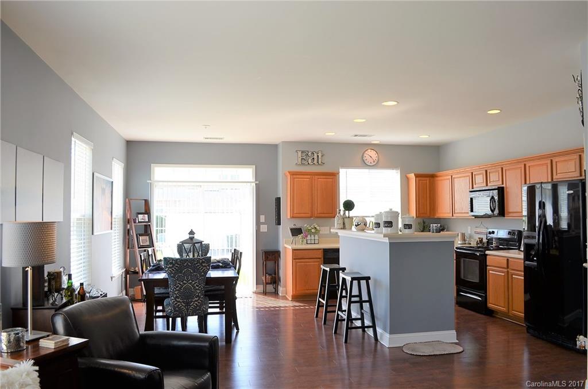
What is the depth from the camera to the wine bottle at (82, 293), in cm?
303.0
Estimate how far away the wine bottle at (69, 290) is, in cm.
352.0
